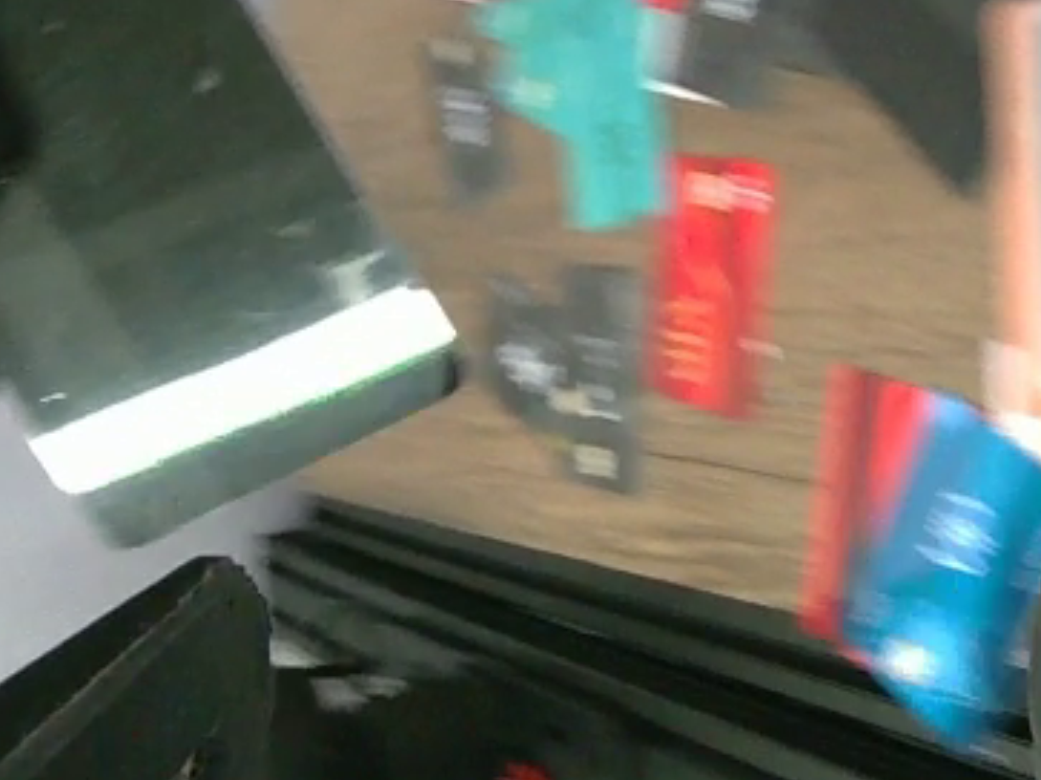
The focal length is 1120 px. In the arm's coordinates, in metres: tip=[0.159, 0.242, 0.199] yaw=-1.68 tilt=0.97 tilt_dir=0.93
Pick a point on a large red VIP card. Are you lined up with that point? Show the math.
Large red VIP card: at (724, 199)
Where the gripper would land if lowered vertically: (649, 630)
Error right in the picture: about -0.205 m (measured parallel to the ground, though from here the point appears right of the landing spot)
Error up in the picture: about 0.041 m
Picture right, in the arm's axes = (cos(yaw), sin(yaw)) = (cos(-1.68), sin(-1.68)) = (-0.109, -0.994)
Picture up, in the arm's axes = (-sin(yaw), cos(yaw)) = (0.994, -0.109)
Move = error right * picture right + error up * picture up = -0.205 * (-0.109, -0.994) + 0.041 * (0.994, -0.109) = (0.063, 0.199) m
Goal = tip + move = (0.159, 0.242) + (0.063, 0.199) = (0.222, 0.441) m
Distance to move = sqrt(0.063^2 + 0.199^2) = 0.209 m
Lined up (within 0.02 m)? 0.209 >= 0.02, so no
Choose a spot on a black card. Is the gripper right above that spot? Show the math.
Black card: at (600, 454)
Where the gripper would land if lowered vertically: (649, 630)
Error right in the picture: about -0.274 m
Error up in the picture: about -0.057 m (measured parallel to the ground, though from here the point appears above the landing spot)
Picture right, in the arm's axes = (cos(yaw), sin(yaw)) = (cos(-1.68), sin(-1.68)) = (-0.109, -0.994)
Picture up, in the arm's axes = (-sin(yaw), cos(yaw)) = (0.994, -0.109)
Move = error right * picture right + error up * picture up = -0.274 * (-0.109, -0.994) + (-0.057) * (0.994, -0.109) = (-0.027, 0.279) m
Goal = tip + move = (0.159, 0.242) + (-0.027, 0.279) = (0.132, 0.521) m
Distance to move = sqrt((-0.027)^2 + 0.279^2) = 0.280 m
Lined up (within 0.02 m)? 0.280 >= 0.02, so no
